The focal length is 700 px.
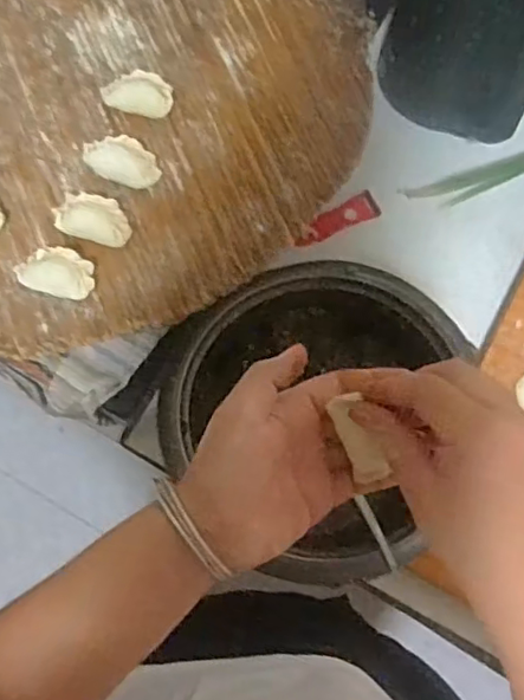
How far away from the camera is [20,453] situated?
1.420 meters

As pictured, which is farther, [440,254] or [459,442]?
[440,254]

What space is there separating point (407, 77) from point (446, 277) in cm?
22.5

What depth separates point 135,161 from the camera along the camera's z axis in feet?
1.731

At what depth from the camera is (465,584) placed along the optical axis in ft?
1.065

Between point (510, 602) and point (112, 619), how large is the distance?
183mm

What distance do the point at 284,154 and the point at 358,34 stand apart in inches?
5.13

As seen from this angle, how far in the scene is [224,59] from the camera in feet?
1.909

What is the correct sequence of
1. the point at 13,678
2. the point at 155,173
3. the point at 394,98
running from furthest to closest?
1. the point at 394,98
2. the point at 155,173
3. the point at 13,678

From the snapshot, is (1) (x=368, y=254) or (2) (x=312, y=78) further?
(1) (x=368, y=254)

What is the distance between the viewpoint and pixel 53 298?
515 mm

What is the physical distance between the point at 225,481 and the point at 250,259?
239 mm

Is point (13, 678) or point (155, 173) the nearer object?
point (13, 678)

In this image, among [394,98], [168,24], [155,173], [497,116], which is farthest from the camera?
[394,98]

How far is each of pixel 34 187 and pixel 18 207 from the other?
2.1cm

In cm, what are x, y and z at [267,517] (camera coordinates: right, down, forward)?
(0.3, 8.6, 35.6)

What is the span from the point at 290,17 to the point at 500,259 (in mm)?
312

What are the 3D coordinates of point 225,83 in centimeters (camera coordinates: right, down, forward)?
(-3.0, -21.3, 57.2)

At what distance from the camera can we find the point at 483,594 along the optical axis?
32.0 cm

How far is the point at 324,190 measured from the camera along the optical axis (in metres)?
0.549

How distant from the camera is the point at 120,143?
532mm

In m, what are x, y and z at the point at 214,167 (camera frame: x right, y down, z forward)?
(-0.037, -0.141, 0.550)

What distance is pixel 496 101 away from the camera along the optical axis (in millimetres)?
653
